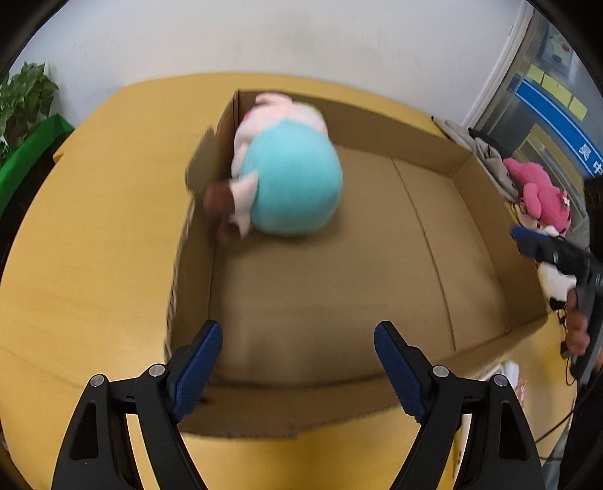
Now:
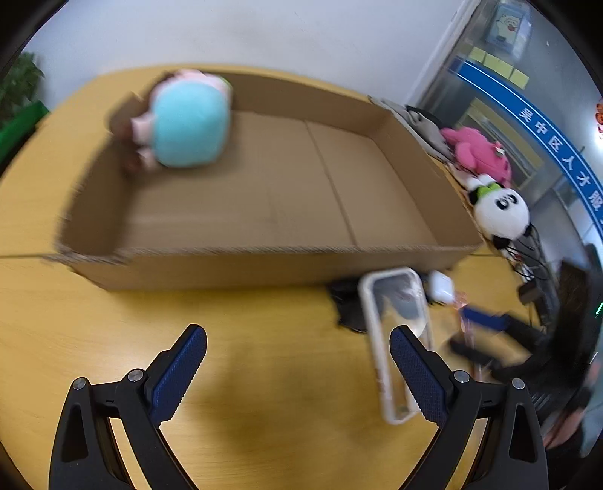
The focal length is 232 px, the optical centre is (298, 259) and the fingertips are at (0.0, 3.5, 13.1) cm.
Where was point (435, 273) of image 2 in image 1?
[509, 363]
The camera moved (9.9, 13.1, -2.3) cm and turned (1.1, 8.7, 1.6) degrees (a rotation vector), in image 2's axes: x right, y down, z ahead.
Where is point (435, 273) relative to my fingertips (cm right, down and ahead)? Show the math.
Match in image 1: (509, 363)
Lens distortion: too large to triangulate
Estimated depth ≈ 26.6 cm
Right of the camera ≈ 17.9 cm
Down from the camera ≈ 1.9 cm
From the fingertips = (right, down, depth) − fingertips = (17.9, 1.9, 26.6) − (0.0, 3.5, 13.1) = (17.9, -1.6, 13.5) cm
Is that point where the fingertips would close? no
